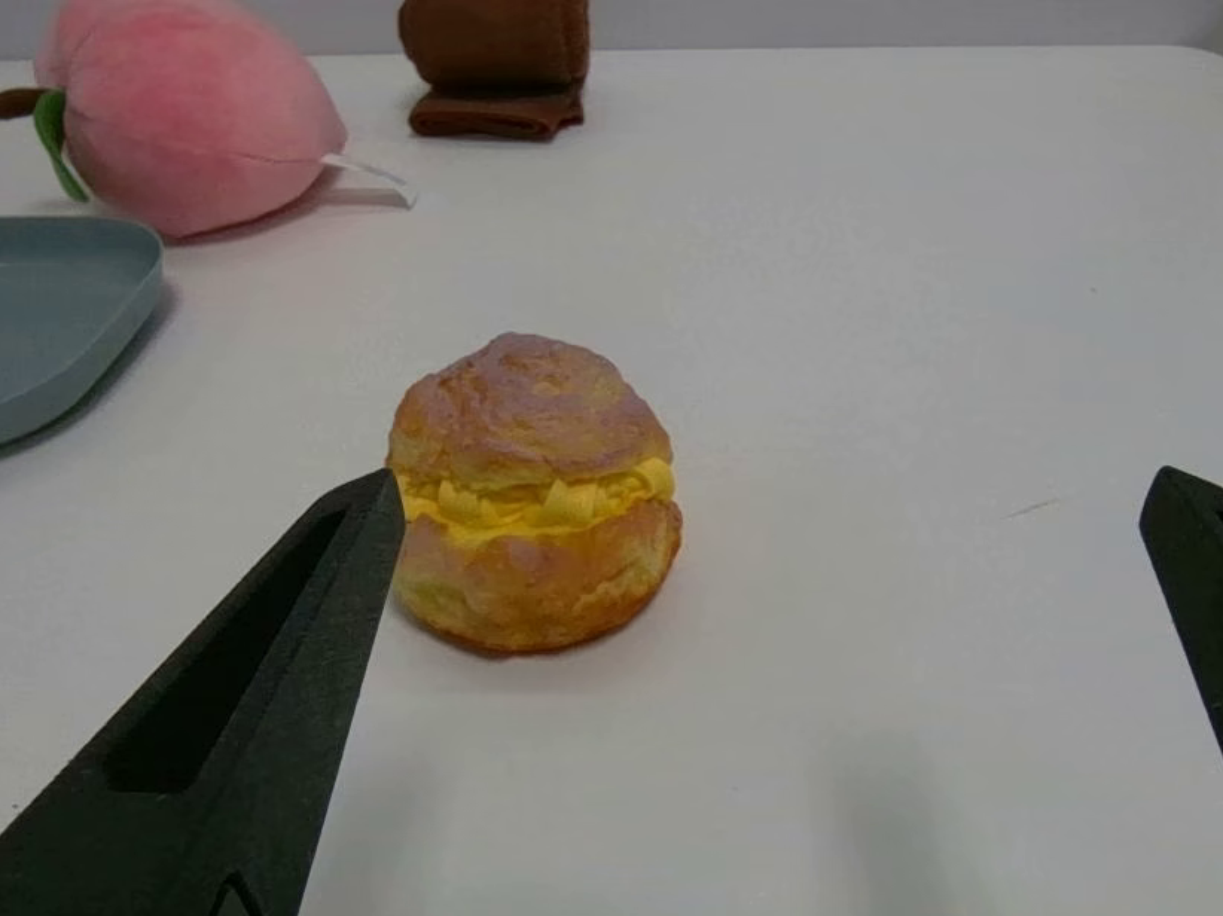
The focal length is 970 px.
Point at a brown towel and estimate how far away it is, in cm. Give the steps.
Location: (496, 49)
Edges: (417, 69), (586, 69)
Apparent span = 586 - 417 = 169 px
Real span ≈ 8.1 cm
Depth = focal length × real span / apparent span = 970 × 8.1 / 169 = 46.5 cm
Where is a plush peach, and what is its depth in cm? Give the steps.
Location: (206, 128)
Edges: (66, 147), (301, 53)
Apparent span = √((301 - 66)² + (147 - 53)²) = 253 px
Real span ≈ 9.5 cm
Depth = focal length × real span / apparent span = 970 × 9.5 / 253 = 36.4 cm
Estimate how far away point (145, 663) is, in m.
0.238
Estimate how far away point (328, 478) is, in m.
0.289
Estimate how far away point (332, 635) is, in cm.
9.6
